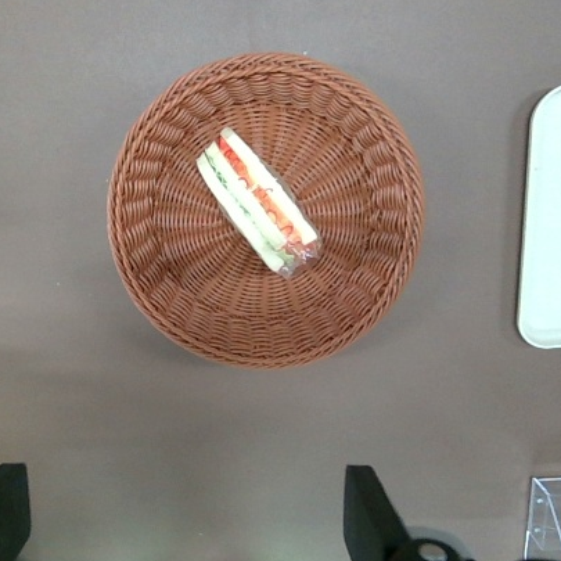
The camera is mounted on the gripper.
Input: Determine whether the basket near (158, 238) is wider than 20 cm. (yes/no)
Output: yes
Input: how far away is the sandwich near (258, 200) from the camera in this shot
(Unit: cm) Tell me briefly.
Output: Estimated at 45.2 cm.
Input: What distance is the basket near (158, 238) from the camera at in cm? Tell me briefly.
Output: 55.0 cm from the camera.
